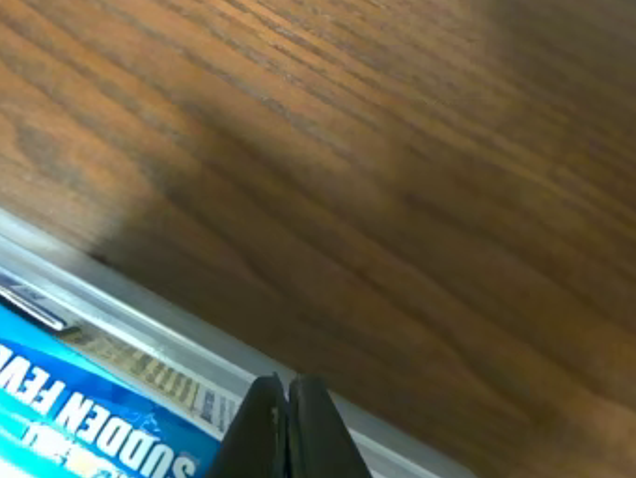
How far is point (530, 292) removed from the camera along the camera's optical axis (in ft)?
0.75

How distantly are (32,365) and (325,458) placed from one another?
0.06 metres

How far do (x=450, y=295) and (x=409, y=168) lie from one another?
0.05m

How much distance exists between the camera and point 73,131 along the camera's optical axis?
8.24 inches

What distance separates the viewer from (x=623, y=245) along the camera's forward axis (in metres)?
0.23

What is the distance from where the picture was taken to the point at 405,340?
8.74 inches

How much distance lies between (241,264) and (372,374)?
61 mm

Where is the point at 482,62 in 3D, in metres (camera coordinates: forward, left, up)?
(0.228, -0.062, 0.067)

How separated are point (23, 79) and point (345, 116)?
0.384 feet

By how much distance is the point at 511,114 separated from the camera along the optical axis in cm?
22.9

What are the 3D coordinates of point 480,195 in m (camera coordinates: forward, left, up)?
(0.227, -0.060, 0.017)

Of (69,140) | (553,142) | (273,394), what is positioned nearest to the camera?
(273,394)

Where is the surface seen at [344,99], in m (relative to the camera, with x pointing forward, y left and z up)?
(0.221, -0.009, 0.051)

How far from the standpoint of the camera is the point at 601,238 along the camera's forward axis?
232 mm

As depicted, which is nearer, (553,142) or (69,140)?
(69,140)

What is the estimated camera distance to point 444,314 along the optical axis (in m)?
0.22

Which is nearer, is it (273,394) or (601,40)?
(273,394)

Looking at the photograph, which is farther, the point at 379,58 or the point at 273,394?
the point at 379,58

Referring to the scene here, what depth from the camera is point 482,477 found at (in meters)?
0.22

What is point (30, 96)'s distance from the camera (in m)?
0.21

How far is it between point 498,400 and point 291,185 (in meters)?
0.11

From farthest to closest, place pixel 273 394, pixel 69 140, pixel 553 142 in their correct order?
pixel 553 142 → pixel 69 140 → pixel 273 394

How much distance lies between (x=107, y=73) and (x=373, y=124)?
99 millimetres
